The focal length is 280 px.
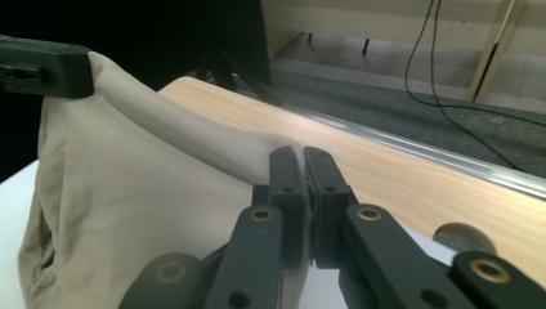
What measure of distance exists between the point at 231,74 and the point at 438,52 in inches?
45.53

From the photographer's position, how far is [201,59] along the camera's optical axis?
1413 mm

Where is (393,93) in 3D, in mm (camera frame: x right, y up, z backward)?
(607, 306, -1402)

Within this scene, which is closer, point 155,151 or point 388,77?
point 155,151

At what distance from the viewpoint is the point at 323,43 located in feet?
6.151

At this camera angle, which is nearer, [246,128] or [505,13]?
[246,128]

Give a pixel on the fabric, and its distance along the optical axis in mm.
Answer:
(147,193), 156 mm

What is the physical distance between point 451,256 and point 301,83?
1477 mm

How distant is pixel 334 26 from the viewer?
1370 millimetres

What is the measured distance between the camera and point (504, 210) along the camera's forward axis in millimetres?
265

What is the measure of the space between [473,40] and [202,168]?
134.7cm

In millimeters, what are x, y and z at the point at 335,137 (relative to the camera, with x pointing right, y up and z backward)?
(84, 23, -373)

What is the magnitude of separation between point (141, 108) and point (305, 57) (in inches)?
69.70

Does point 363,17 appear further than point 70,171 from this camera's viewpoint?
Yes

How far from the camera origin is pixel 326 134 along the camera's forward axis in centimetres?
37.9

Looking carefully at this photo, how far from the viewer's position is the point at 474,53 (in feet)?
4.843

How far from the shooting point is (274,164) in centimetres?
9.6

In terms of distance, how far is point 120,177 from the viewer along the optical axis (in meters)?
0.158

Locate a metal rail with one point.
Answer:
(417,151)
